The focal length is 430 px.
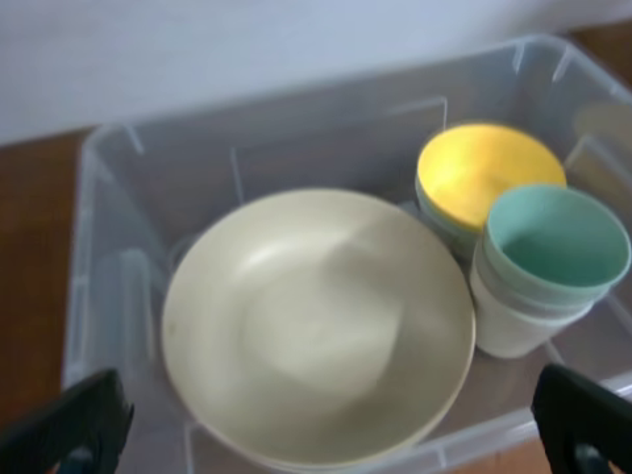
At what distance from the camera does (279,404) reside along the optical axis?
11.10 inches

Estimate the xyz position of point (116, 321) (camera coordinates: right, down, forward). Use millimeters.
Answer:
(-115, 49, 251)

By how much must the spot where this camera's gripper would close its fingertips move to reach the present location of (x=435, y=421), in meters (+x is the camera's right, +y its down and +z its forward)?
(0.062, 0.067, 0.135)

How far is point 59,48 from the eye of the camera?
0.467 m

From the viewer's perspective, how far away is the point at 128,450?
0.717 feet

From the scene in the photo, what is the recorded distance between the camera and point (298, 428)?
26.5cm

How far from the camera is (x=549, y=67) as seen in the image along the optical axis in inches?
13.91

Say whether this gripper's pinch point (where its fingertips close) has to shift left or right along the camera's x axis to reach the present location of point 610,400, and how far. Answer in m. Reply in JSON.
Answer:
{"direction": "right", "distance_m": 0.048}

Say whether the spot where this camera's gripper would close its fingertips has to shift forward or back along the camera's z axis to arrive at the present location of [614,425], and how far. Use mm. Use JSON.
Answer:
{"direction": "back", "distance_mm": 28}

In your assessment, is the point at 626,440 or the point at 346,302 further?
the point at 346,302

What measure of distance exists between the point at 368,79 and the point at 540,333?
8.89 inches

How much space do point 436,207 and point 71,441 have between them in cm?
30.0

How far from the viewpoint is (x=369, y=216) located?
348mm

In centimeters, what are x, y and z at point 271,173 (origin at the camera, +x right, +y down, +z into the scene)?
(-3.9, -5.8, 38.9)

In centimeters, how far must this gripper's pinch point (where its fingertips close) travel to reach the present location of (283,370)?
21.9

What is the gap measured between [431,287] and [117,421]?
0.259m

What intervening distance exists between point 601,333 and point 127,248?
36.5cm

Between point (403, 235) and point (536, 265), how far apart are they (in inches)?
3.88

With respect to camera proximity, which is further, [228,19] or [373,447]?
[228,19]

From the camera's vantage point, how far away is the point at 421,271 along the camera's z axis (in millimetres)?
326

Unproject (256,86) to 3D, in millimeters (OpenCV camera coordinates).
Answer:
(-77, -194, 555)

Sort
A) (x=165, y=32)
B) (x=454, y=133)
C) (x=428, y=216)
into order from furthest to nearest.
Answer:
(x=165, y=32) > (x=454, y=133) > (x=428, y=216)

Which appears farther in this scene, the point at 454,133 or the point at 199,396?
the point at 454,133

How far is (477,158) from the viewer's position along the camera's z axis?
0.392 metres

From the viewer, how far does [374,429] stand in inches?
9.95

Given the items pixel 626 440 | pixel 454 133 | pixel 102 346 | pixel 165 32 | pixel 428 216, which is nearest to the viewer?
pixel 626 440

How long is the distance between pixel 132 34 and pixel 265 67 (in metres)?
0.152
